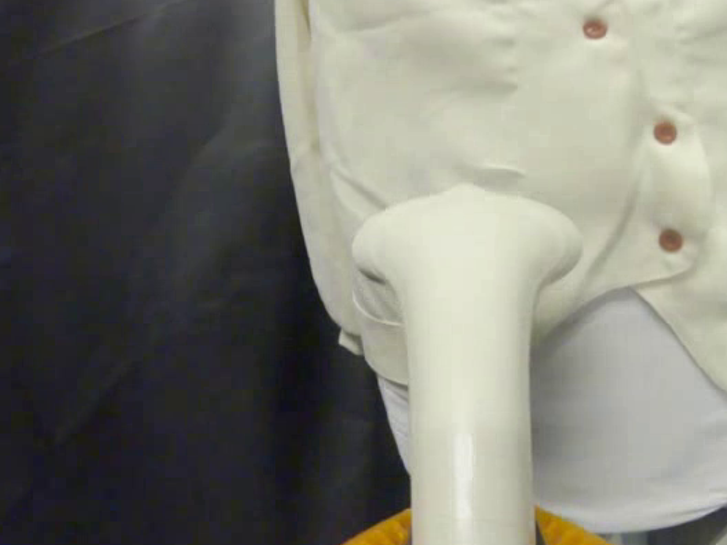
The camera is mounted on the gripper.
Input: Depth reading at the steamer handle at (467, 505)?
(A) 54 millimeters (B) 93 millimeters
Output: (B)
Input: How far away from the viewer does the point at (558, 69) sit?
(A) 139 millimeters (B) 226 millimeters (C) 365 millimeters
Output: (B)
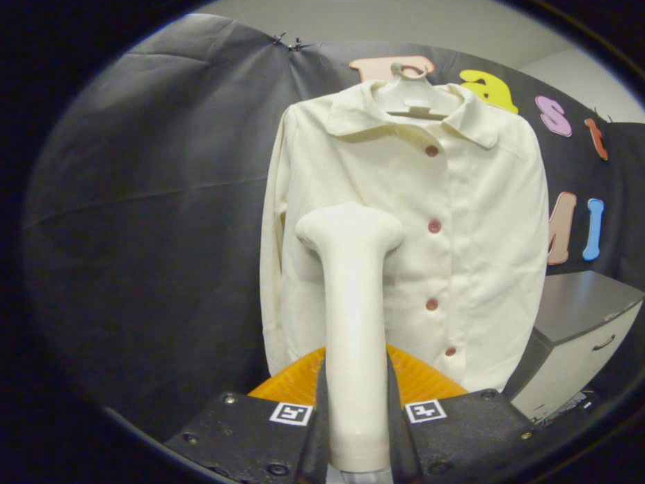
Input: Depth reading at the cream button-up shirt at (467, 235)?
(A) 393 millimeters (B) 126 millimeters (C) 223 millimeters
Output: (C)
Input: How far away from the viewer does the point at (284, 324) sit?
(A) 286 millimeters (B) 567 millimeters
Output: (A)
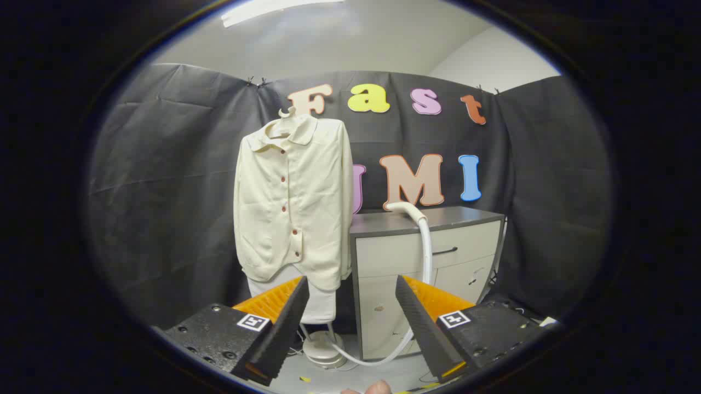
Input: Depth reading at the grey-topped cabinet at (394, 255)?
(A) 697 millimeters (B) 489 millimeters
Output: (B)
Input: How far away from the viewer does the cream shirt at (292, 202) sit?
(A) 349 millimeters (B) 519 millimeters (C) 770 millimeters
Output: (B)
